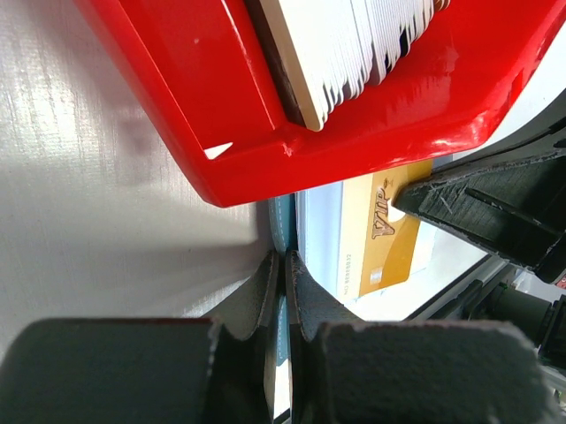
**Question:** Out of the red bin at (221, 106) and the point at (164, 302), which is closer in?
**Answer:** red bin at (221, 106)

**Question:** Out of the point at (155, 98) and the point at (432, 240), which is closer in?
**Answer:** point at (155, 98)

**Question:** Out of the point at (341, 317) and the point at (471, 186), which is closer in?
**Answer:** point at (341, 317)

**Question:** In the actual world, the point at (432, 240) is how far from the red bin at (221, 106)? I need it in centimetres. Just the number.
**Answer:** 17.6

**Question:** Range to the point at (13, 125)? I need it in centimetres. Just the number.
**Answer:** 7.5

**Question:** distance from the point at (471, 186) to the point at (296, 154)? I need it in centimetres. Just the number.
**Answer:** 12.6

**Question:** How far into the scene is the point at (296, 154), counting from the camera? I need it in centimetres. Just the number.
**Answer:** 7.5

**Question:** What's the length of the vector from the point at (155, 98) to the point at (164, 302)? I need it in centimetres. Just the number.
**Answer:** 7.2

